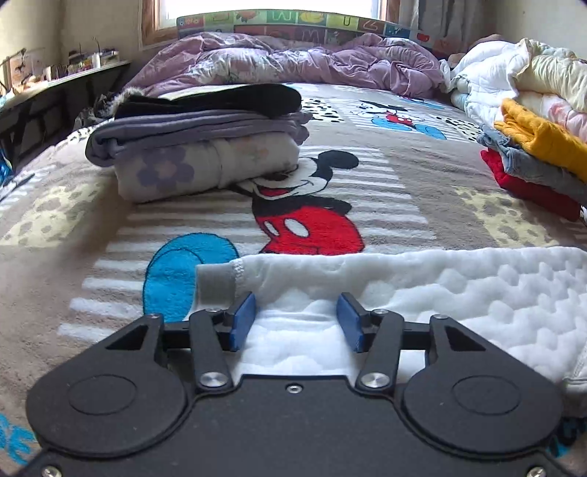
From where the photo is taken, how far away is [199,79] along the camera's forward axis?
98.8 centimetres

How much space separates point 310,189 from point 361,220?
6.8 centimetres

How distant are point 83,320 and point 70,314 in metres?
0.016

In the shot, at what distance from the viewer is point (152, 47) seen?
1156 millimetres

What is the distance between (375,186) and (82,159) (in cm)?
49.1

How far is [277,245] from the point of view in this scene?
211mm

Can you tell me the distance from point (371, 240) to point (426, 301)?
0.288ft

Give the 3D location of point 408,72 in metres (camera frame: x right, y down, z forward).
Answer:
(0.526, -0.759, 1.024)

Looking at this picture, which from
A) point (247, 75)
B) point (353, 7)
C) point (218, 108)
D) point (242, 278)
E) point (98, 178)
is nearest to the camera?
point (242, 278)

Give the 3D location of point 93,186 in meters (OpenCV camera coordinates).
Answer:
(-0.267, -0.067, 0.287)

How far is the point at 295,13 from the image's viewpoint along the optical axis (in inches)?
44.35

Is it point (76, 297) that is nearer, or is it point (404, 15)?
point (76, 297)

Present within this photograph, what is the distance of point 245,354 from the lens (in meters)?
0.117

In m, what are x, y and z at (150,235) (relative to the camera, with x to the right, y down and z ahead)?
(-0.125, -0.001, 0.213)

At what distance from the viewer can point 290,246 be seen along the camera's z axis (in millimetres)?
210

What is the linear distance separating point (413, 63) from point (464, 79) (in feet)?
0.960

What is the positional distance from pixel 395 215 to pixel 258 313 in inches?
6.84

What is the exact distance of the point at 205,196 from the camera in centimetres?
26.7

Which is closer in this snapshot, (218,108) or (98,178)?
(218,108)

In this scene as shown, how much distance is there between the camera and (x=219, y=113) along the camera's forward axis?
261 mm

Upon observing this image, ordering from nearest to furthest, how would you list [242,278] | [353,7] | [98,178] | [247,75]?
[242,278] < [98,178] < [247,75] < [353,7]

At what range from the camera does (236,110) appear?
0.898 feet

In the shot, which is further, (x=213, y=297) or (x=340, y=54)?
(x=340, y=54)
